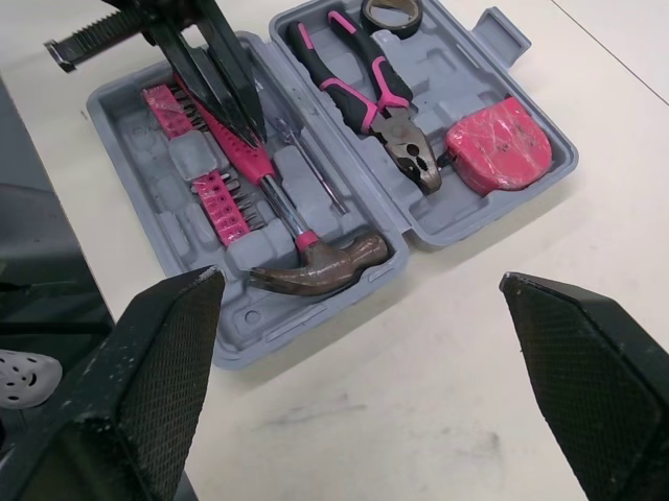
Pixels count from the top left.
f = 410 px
Prompt: Any idea how far point column 618, row 410 is from the open grey plastic tool case at pixel column 465, row 68, in millimeters?
Response: 261

Prompt: Any idea how far point column 157, row 391 is from point column 453, row 116, in millimeters?
Response: 242

Prompt: Any idea how far point column 139, row 283 is from point column 140, row 78, in millimeters?
Response: 132

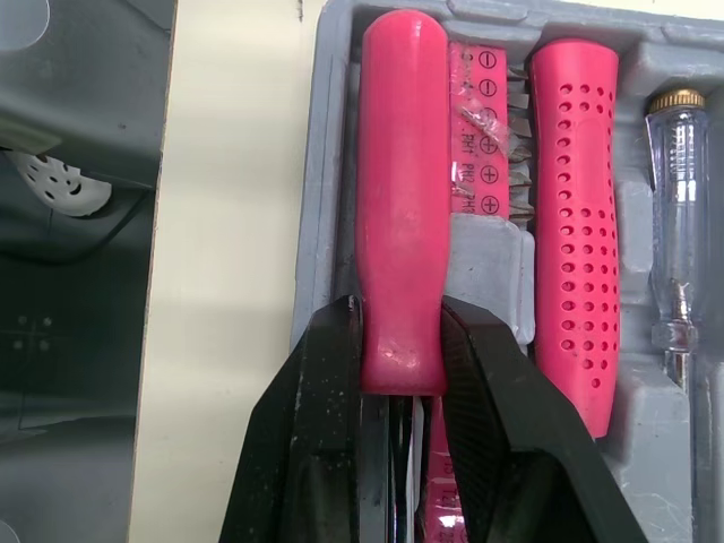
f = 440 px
Prompt: Any idea how far the screwdriver at pixel column 398, row 170 is from the tool case at pixel column 318, row 135, in millimeters?
Response: 27

Prompt: Any idea how far point column 95, row 434 is from point column 431, row 147, in millimeters?
Response: 238

Prompt: Any idea how far point column 194, row 23 is from point column 315, row 279, in millimeters?
Response: 84

